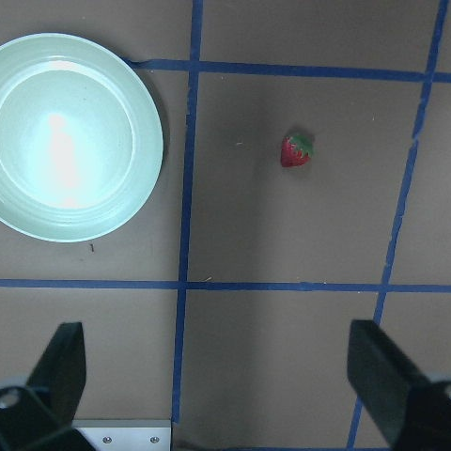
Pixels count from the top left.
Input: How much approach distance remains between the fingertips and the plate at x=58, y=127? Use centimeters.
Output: 29.0
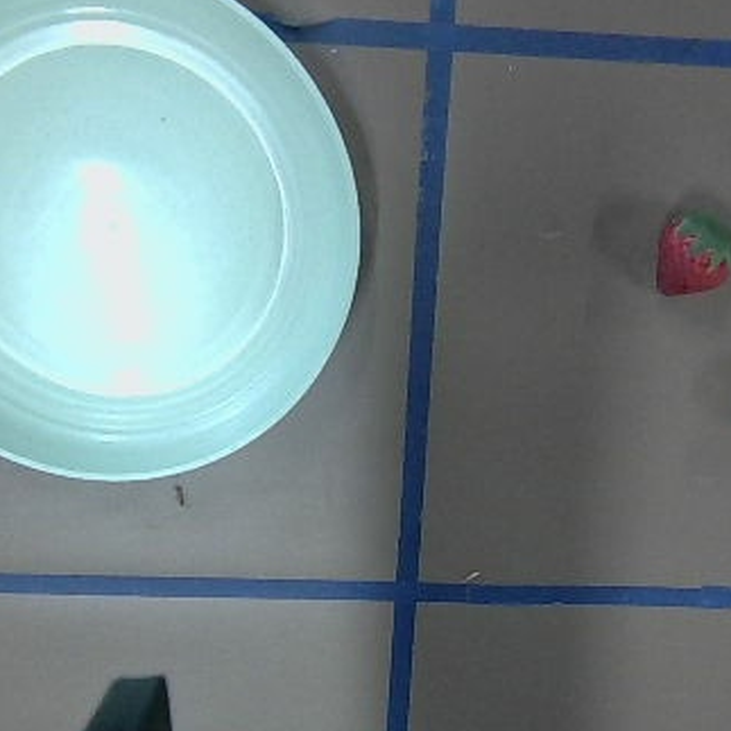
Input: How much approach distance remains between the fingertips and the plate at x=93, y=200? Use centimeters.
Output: 27.1
